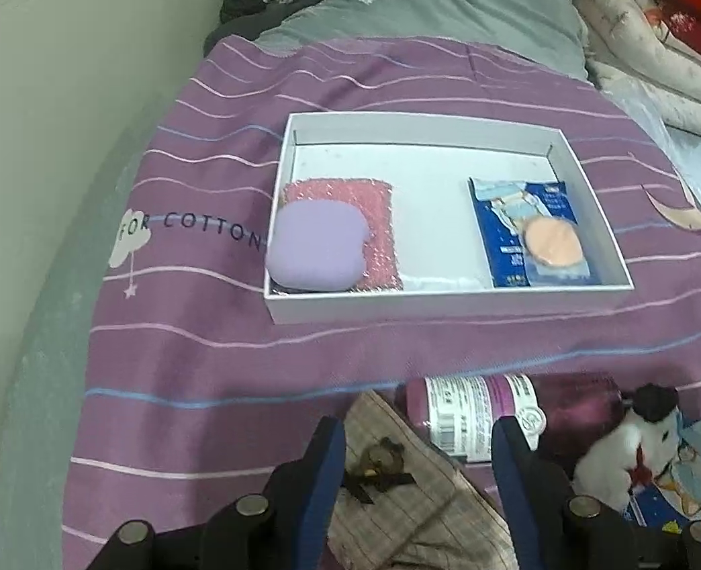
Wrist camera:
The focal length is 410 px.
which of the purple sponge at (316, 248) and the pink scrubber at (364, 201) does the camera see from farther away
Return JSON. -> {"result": "pink scrubber"}
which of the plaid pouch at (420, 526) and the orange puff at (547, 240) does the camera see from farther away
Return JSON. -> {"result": "orange puff"}
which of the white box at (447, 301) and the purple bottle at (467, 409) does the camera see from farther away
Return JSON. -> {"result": "white box"}
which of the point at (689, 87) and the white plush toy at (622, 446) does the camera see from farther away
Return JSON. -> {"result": "point at (689, 87)"}
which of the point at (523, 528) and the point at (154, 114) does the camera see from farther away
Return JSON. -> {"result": "point at (154, 114)"}
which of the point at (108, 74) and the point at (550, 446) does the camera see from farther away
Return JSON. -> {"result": "point at (108, 74)"}
